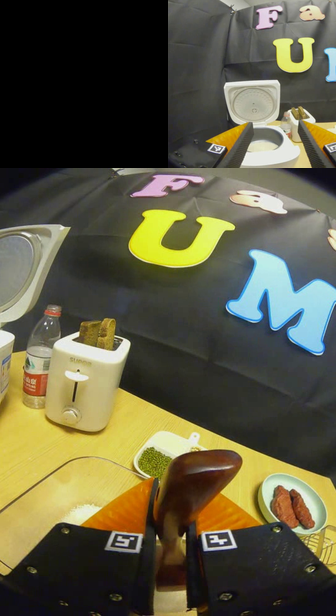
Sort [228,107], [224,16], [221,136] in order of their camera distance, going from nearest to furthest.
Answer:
[221,136] < [228,107] < [224,16]

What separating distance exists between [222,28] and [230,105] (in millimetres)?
995

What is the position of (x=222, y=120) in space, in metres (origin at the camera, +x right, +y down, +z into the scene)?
(-0.322, 0.426, 0.972)

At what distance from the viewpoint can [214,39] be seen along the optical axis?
2.991 ft

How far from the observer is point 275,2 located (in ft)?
2.66

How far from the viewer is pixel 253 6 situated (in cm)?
93.7

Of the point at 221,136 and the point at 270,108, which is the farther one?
the point at 270,108

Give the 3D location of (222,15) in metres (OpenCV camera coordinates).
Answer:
(-0.427, -0.907, 0.929)

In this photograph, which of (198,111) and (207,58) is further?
(207,58)

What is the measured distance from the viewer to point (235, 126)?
1.06m

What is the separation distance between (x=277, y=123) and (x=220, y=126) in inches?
22.43

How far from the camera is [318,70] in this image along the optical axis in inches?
27.13

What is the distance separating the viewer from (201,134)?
2.403ft

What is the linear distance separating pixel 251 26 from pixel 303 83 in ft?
2.80

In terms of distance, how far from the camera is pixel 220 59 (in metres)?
1.00

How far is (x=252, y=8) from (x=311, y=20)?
76.5 centimetres

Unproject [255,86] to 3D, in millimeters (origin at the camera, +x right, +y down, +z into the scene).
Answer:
(16, 12, 459)

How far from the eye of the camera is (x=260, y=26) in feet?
2.94

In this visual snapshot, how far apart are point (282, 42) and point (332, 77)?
1.863 feet

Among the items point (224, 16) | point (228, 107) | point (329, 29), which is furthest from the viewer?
point (224, 16)

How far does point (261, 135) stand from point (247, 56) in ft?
2.56

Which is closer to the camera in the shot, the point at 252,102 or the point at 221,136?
the point at 221,136

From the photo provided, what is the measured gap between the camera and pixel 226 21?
1005 millimetres
